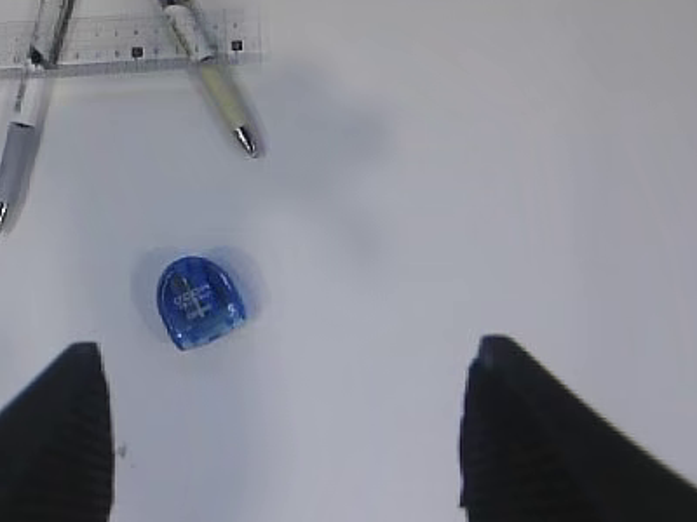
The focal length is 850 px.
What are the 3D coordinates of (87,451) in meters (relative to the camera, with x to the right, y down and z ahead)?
(-0.032, 0.023, 0.106)

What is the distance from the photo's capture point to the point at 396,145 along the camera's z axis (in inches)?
16.46

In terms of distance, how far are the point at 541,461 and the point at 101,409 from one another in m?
0.06

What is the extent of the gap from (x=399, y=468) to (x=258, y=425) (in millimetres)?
68

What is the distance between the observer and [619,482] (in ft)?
0.28

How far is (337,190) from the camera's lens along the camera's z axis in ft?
1.36

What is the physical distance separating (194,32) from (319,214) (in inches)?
4.34

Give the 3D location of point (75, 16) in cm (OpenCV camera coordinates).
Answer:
(-13.9, -12.5, 42.0)

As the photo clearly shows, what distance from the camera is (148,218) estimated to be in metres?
0.41

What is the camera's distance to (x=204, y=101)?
0.42 metres

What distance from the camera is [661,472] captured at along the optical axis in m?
0.09

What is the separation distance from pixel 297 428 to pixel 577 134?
195 mm

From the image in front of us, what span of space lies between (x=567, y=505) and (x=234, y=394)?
1.088ft

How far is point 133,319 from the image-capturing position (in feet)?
1.34

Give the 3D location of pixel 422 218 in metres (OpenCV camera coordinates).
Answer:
(0.036, -0.021, 0.415)

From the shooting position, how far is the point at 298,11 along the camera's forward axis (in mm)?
423

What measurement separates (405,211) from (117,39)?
0.17m

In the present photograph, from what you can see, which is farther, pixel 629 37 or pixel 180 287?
pixel 629 37

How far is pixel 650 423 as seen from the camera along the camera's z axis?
1.345 feet

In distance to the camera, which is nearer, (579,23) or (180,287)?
(180,287)
